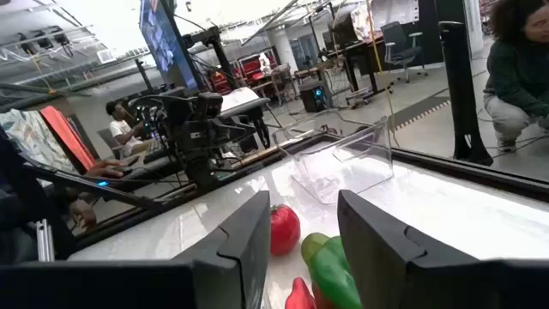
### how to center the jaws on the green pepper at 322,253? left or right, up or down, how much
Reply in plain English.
Needs 35 mm right and 126 mm down to point at the green pepper at 322,253.

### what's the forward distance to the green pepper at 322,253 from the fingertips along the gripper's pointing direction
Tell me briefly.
121 mm ahead.

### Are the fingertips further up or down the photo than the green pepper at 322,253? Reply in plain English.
In the photo, the fingertips appear further up.

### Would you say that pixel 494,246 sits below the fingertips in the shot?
Yes.

